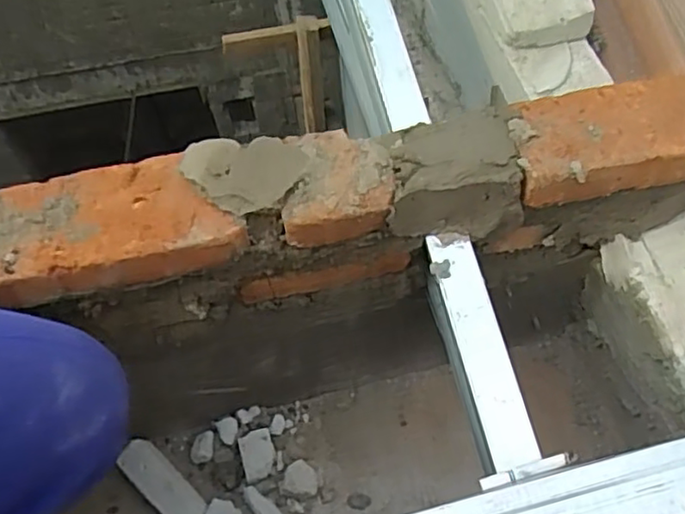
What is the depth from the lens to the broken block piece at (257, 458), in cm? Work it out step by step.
Edges: (252, 430), (264, 478)
Real span across the line of sight ≈ 4.7 cm
Apparent span = √((264 − 252)² + (478 − 430)²) = 49 px
Focal length ≈ 630 px
Depth = focal length × real span / apparent span = 630 × 4.7 / 49 = 60.4 cm
